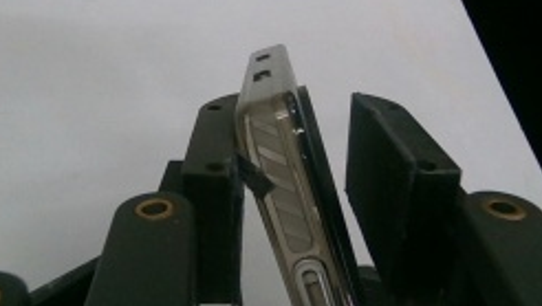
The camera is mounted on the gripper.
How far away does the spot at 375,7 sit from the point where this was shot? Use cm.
37.8 centimeters
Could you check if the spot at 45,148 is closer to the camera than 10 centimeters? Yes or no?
no
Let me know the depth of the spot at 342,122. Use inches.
12.0 inches
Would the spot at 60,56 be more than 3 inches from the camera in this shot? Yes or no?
yes
